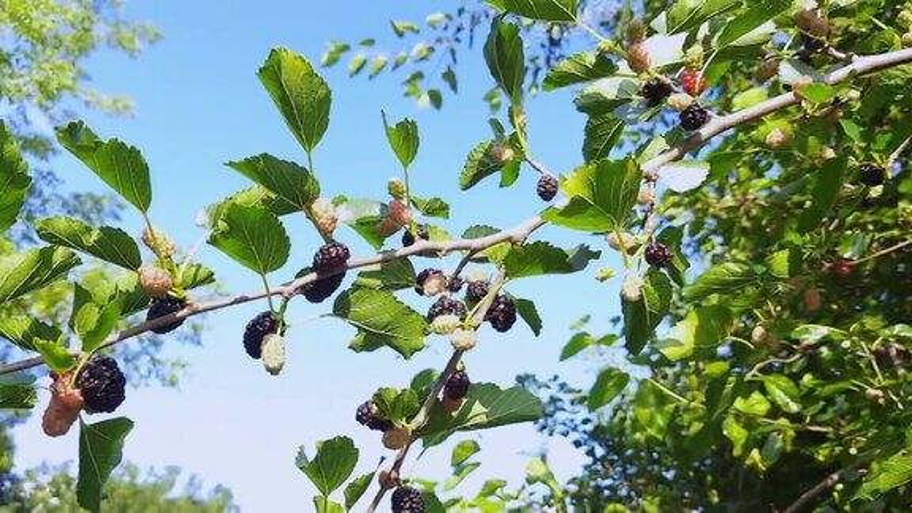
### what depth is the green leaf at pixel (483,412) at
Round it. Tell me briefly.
Roughly 60 cm.

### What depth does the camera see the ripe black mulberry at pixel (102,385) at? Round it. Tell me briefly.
Depth: 56 cm.

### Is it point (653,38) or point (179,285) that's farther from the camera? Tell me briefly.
point (653,38)

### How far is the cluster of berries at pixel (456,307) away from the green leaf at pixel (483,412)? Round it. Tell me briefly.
Looks like 4 cm.

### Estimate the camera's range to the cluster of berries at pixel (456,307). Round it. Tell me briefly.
Somewhere near 61 cm.

